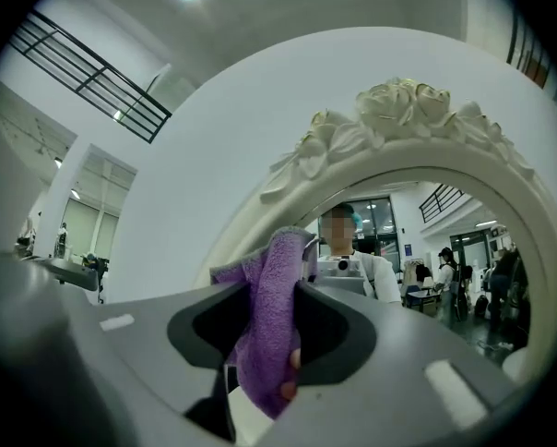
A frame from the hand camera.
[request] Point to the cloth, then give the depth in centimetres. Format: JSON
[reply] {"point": [269, 324], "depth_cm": 9.1}
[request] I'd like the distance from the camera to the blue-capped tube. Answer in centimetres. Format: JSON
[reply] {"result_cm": null}
